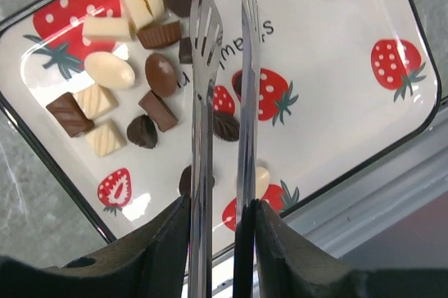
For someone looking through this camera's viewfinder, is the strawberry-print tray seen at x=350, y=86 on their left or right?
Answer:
Right
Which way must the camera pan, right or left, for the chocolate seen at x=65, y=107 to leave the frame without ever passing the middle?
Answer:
Right
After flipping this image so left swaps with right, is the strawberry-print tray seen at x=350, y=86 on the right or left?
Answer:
Left
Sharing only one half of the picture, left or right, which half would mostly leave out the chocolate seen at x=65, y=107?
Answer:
Right
